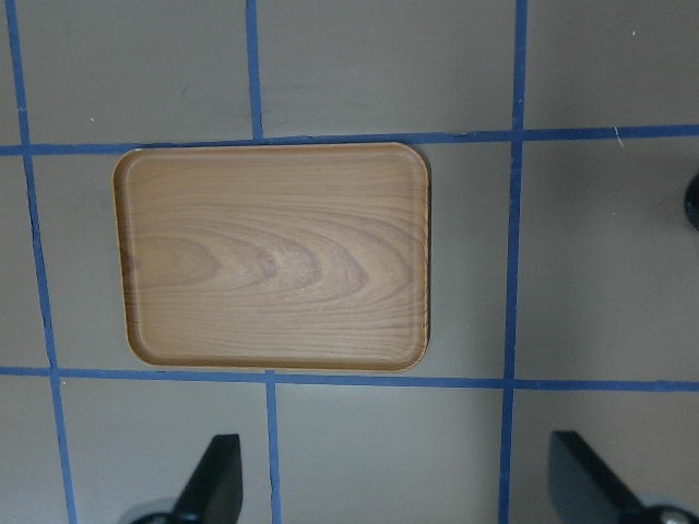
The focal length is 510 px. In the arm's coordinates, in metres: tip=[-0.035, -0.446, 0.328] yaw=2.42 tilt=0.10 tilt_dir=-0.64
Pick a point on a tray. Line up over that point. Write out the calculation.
Tray: pixel (272, 257)
Where the gripper would land: (402, 281)
Offset right in the picture ≈ -0.127 m
Offset up in the picture ≈ 0.024 m
Picture right, in the arm's axes = (cos(yaw), sin(yaw)) = (cos(2.42), sin(2.42)) = (-0.751, 0.661)
Picture up, in the arm's axes = (-sin(yaw), cos(yaw)) = (-0.661, -0.751)
Move = offset right × picture right + offset up × picture up = -0.127 × (-0.751, 0.661) + 0.024 × (-0.661, -0.751) = (0.080, -0.102) m
Goal = tip + move = (-0.035, -0.446) + (0.080, -0.102) = (0.045, -0.548) m
Length of the move = √(0.080² + (-0.102)²) = 0.130 m
Lined up already (within 0.02 m)? 0.130 ≥ 0.02, so no
